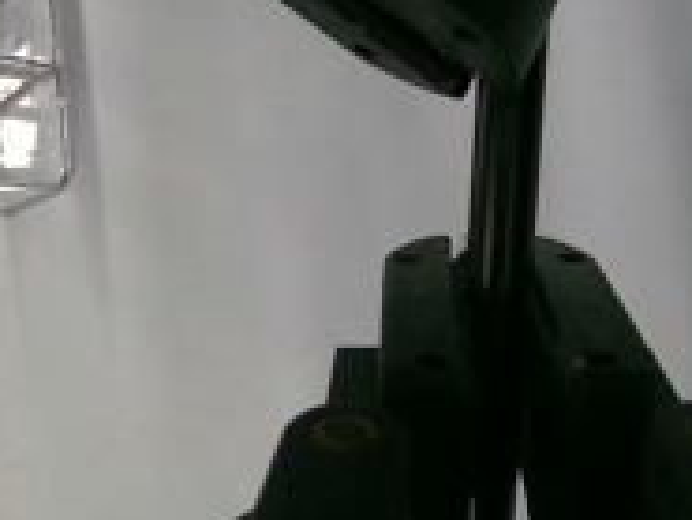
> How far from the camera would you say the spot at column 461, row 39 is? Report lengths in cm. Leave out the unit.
7.7
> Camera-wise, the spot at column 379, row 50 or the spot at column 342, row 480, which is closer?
spot at column 342, row 480
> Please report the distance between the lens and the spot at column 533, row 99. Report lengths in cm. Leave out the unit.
7.7
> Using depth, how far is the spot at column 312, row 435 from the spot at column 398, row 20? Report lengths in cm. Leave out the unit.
4.3
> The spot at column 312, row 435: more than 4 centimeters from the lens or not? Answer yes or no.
yes
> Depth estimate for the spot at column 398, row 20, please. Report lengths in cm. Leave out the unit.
8.4
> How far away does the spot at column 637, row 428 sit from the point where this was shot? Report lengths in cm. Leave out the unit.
7.3
